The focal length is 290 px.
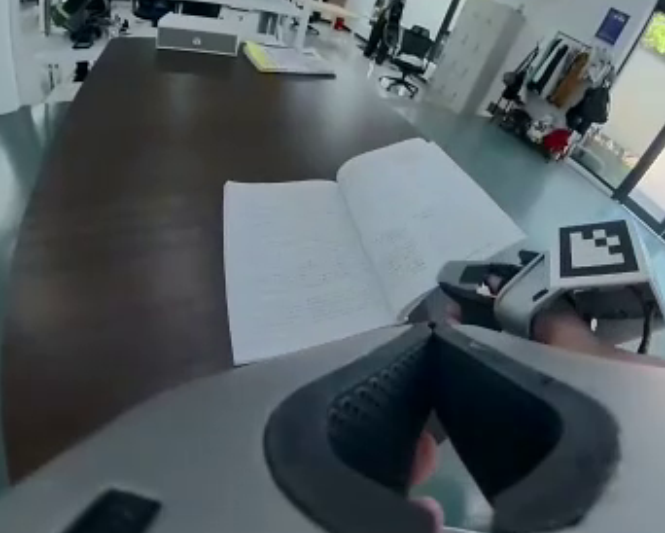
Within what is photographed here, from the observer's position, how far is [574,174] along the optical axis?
9.612 feet

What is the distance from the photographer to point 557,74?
90.82 inches

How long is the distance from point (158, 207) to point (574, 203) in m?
3.500

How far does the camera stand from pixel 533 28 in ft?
8.226

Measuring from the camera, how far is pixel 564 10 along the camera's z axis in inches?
80.55

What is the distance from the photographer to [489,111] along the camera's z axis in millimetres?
3521

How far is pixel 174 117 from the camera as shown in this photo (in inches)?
20.46

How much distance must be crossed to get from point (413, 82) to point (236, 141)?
16.041 ft

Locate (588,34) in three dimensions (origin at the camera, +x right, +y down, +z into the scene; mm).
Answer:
(3088, -2824, 1951)

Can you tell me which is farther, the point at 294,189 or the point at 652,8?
the point at 652,8

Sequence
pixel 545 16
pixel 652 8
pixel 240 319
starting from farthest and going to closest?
1. pixel 545 16
2. pixel 652 8
3. pixel 240 319

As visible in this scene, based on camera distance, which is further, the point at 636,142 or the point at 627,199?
the point at 627,199

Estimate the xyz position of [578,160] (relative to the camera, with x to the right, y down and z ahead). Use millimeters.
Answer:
(3386, -1340, 2946)

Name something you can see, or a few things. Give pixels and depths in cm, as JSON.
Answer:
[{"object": "book", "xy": [314, 253], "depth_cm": 38.4}]

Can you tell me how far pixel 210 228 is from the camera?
392 millimetres

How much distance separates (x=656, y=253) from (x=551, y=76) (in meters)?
2.594

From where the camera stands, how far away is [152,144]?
0.461 m

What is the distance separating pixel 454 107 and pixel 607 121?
2.310m
